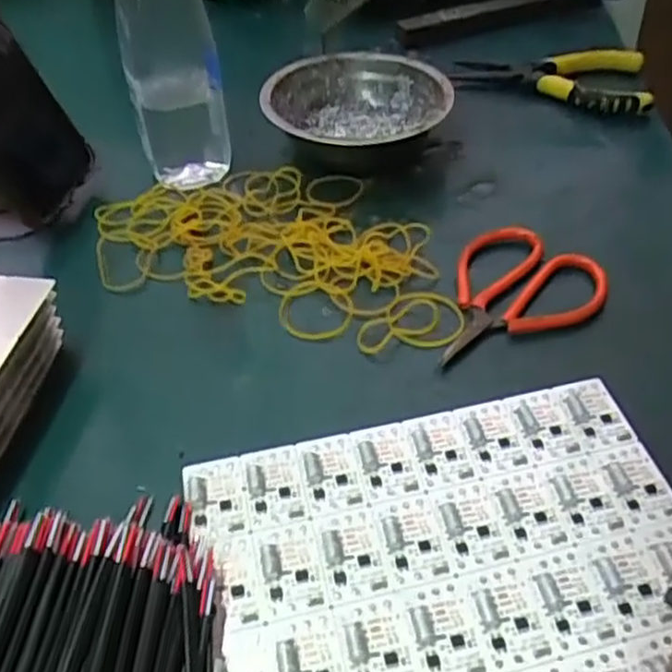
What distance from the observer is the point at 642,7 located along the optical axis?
0.684m

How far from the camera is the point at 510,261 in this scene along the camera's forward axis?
1.400 ft

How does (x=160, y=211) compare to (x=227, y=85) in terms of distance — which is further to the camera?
(x=227, y=85)

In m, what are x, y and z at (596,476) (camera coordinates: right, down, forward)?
(0.115, 0.062, 0.314)

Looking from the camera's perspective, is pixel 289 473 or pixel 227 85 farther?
pixel 227 85

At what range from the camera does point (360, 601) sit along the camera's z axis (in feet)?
0.928

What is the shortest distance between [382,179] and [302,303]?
4.82 inches

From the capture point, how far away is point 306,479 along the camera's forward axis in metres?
0.323

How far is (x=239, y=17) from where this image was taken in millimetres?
661

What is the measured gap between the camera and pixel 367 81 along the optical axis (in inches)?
20.40

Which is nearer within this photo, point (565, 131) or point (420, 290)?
point (420, 290)

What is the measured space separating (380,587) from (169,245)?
0.252 metres

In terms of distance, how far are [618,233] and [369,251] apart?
0.148 meters

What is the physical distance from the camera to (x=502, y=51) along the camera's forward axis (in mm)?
568

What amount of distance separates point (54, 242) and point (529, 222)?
0.983 feet

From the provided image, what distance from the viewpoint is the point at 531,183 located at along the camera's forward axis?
1.525ft

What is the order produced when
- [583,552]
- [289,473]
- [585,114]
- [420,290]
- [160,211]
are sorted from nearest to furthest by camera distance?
[583,552] → [289,473] → [420,290] → [160,211] → [585,114]

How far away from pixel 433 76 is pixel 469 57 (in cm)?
9.4

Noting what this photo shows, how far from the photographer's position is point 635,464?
0.318 metres

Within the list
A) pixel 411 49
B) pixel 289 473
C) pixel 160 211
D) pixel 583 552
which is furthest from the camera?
pixel 411 49

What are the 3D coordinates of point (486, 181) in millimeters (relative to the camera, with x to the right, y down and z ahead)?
(100, -102, 473)

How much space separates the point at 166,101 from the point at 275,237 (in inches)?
4.34

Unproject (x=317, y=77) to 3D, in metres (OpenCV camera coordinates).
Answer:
(-0.013, -0.184, 0.516)
